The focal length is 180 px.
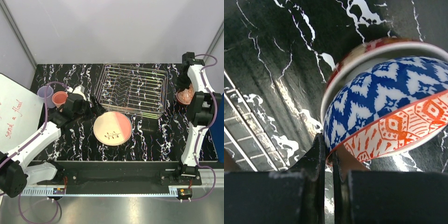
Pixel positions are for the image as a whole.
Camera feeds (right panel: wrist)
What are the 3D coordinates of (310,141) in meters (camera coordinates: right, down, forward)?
(-0.035, 0.041, 0.253)

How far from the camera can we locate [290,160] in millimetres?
271

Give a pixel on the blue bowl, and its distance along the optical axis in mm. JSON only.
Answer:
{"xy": [390, 105], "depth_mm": 85}

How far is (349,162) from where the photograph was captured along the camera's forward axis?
3.39 inches

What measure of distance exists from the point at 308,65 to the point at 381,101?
131 millimetres

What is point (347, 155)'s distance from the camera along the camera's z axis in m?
0.095

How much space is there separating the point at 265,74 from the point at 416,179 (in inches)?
8.03

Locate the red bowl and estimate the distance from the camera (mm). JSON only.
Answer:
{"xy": [367, 49], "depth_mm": 138}

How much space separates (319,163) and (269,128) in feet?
0.574

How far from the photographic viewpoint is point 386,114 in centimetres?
8.3

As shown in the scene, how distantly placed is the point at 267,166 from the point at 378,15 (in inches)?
9.91

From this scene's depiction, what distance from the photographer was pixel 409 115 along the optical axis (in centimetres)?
16.5

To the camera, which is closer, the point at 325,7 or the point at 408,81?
the point at 408,81

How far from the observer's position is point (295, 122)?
0.237 metres

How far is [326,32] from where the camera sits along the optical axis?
0.603 ft

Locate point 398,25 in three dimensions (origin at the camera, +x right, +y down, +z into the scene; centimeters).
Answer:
(6.2, -8.5, 18.2)

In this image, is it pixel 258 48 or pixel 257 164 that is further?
pixel 257 164

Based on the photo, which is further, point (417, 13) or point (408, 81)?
point (417, 13)

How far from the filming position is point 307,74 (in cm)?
20.5
